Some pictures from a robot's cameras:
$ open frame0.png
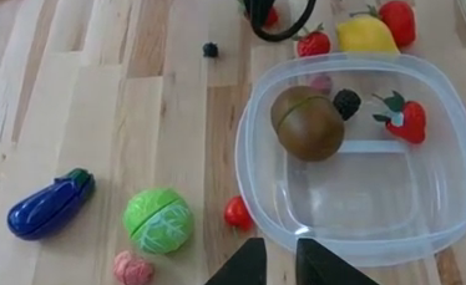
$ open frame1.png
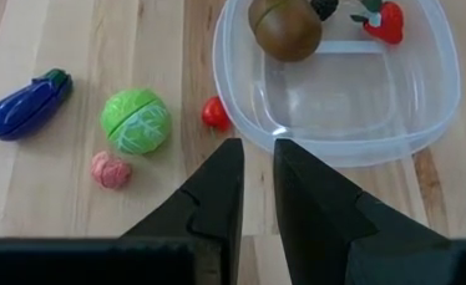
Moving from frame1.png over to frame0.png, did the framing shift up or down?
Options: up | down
up
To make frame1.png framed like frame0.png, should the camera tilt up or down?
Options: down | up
up
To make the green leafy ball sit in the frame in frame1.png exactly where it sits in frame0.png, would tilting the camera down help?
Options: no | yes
no
